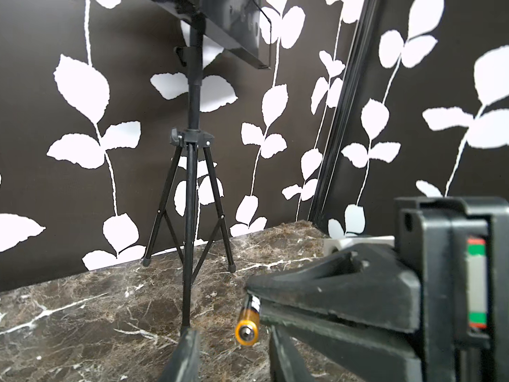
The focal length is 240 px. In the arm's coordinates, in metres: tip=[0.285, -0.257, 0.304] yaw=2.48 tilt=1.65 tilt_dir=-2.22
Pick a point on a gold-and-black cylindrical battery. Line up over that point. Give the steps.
Gold-and-black cylindrical battery: at (247, 324)
Where the gripper would land: below the image
Offset right in the image ≈ 0.009 m
Offset up in the image ≈ 0.015 m
Image right, in the arm's axes = (cos(yaw), sin(yaw)) = (cos(2.48), sin(2.48)) = (-0.789, 0.614)
Image up, in the arm's axes = (-sin(yaw), cos(yaw)) = (-0.614, -0.789)
Move = offset right * image right + offset up * image up = 0.009 * (-0.789, 0.614) + 0.015 * (-0.614, -0.789) = (-0.016, -0.006) m
New position = tip + move = (0.285, -0.257) + (-0.016, -0.006) = (0.269, -0.263) m
Length of the move = sqrt((-0.016)^2 + (-0.006)^2) = 0.017 m
Lined up before the move (within 0.02 m)? 0.017 < 0.02, so yes
